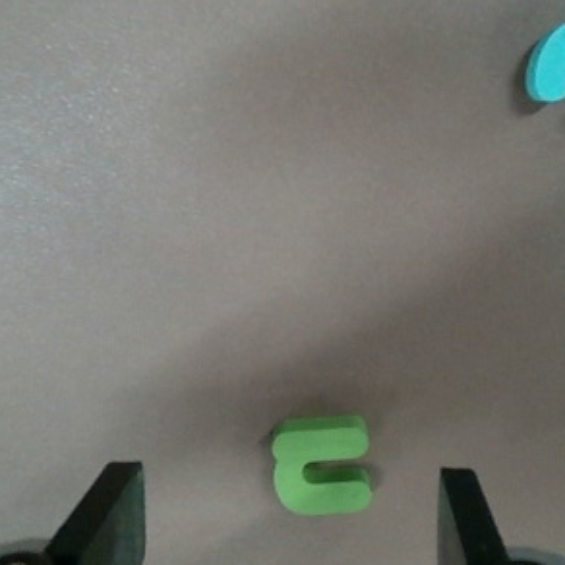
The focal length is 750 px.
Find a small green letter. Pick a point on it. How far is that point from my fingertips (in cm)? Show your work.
Where the fingertips would meet: at (289, 522), depth: about 16.4 cm
Small green letter: at (312, 486), depth: about 19.0 cm
Forward = object depth - fingertip depth = 19.0 - 16.4 = 2.6 cm
Right of the fingertips: about 0.4 cm
Down from the fingertips: about 0.1 cm
Distance = sqrt(forward^2 + right^2 + down^2) = sqrt(2.6^2 + 0.4^2 + 0.1^2) = 2.6 cm
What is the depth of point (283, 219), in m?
0.185
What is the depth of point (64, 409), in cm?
19.1
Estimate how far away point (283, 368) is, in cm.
19.2
